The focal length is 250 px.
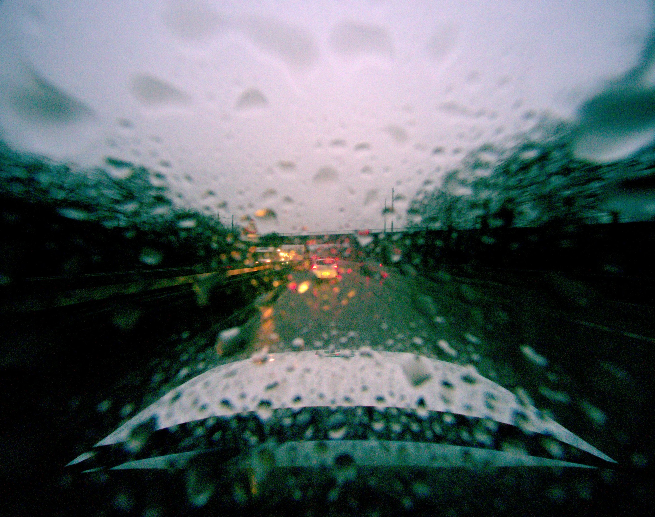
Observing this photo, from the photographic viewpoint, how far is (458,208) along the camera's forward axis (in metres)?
26.9

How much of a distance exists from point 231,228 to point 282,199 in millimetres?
2868

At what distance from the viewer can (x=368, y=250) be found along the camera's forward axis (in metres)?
21.5

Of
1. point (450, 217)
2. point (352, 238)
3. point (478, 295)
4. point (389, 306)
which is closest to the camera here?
point (389, 306)

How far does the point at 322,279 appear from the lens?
1465cm

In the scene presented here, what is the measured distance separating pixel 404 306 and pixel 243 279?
810 centimetres

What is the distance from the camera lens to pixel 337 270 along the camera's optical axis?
1475cm

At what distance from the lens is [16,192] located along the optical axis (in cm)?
1677

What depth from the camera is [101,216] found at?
77.6 feet

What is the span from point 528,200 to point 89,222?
30.7 metres

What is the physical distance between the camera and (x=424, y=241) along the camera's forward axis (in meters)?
33.3

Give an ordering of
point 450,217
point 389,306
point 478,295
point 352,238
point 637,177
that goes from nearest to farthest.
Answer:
point 389,306
point 478,295
point 637,177
point 450,217
point 352,238

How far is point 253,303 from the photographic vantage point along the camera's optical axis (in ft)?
26.1

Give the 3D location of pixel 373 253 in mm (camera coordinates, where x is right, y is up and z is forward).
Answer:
(3652, 306, 21383)

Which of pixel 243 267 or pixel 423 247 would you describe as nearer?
pixel 243 267

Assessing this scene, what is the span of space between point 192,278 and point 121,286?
2668mm

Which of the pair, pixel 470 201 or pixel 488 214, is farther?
pixel 488 214

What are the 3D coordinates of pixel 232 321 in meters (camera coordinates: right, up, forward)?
(-2.41, -1.53, 5.90)

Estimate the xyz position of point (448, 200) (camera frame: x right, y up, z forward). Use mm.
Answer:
(12464, 5975, 26200)

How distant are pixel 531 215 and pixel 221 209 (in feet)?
49.7

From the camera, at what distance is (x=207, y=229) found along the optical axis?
11.6 meters

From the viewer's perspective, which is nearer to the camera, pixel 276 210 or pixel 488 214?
pixel 276 210

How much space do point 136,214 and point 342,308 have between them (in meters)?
31.5
